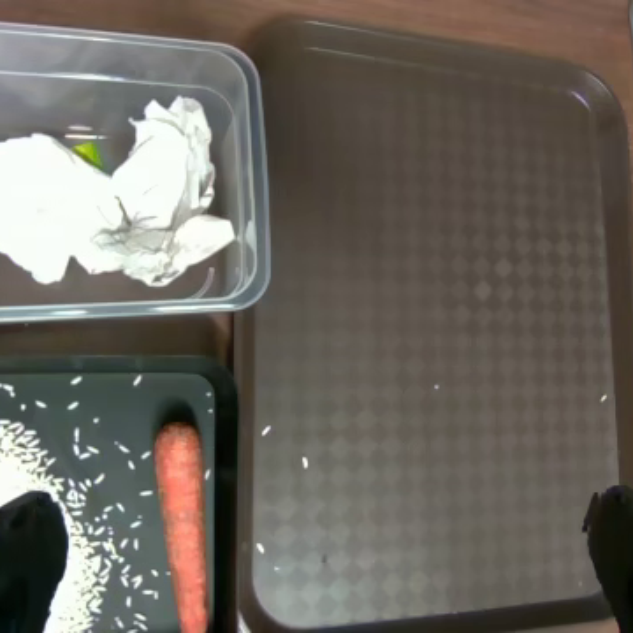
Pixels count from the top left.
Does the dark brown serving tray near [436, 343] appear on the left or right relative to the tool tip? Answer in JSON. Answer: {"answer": "right"}
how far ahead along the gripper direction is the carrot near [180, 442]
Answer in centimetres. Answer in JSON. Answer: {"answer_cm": 18.7}
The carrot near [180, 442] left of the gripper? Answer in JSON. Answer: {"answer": true}
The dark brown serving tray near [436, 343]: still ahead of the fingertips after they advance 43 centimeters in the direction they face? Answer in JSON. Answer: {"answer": false}
